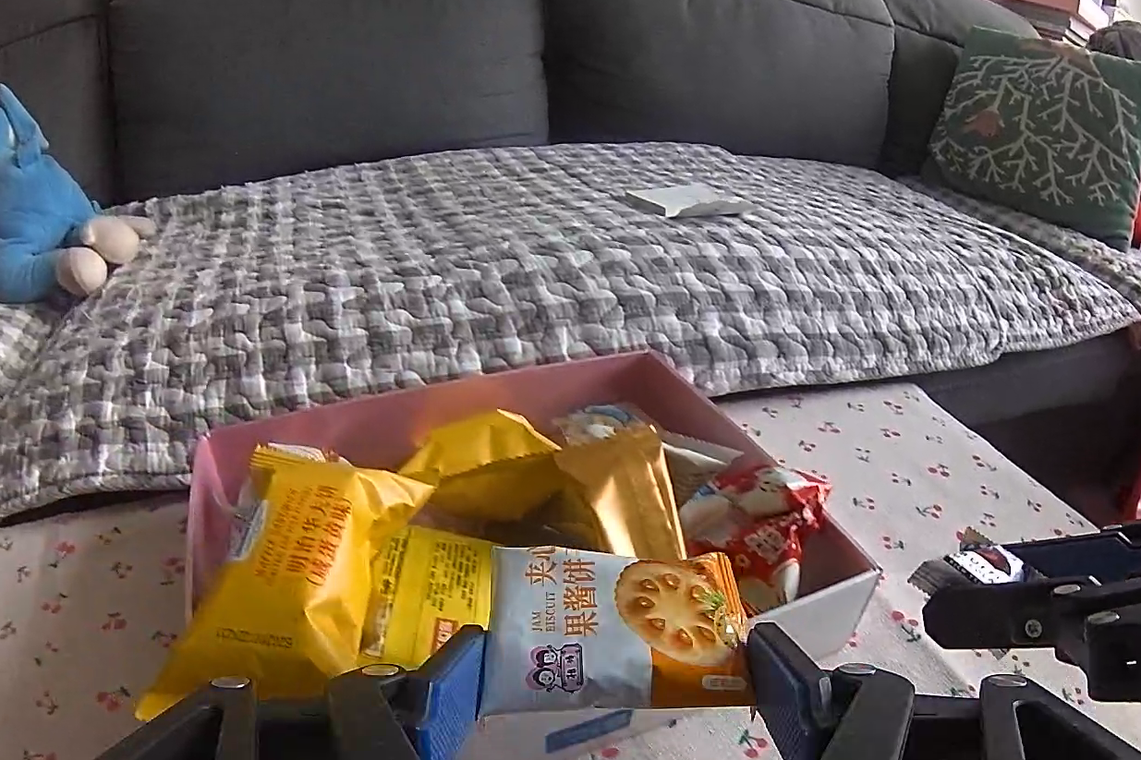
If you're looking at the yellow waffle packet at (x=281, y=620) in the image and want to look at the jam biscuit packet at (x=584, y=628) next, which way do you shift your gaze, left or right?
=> right
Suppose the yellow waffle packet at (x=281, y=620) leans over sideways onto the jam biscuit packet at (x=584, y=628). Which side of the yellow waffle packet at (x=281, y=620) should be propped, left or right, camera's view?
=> right
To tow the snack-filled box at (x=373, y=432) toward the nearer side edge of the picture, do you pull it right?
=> no
